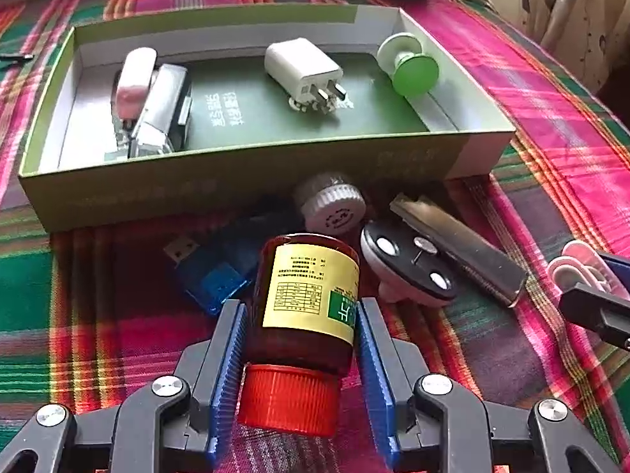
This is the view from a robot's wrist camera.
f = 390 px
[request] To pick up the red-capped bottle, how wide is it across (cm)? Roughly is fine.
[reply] 3
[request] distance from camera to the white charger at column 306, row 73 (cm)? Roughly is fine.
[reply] 22
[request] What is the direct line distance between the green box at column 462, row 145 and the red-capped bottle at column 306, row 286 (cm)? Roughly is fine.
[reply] 13
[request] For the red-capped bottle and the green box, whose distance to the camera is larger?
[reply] green box
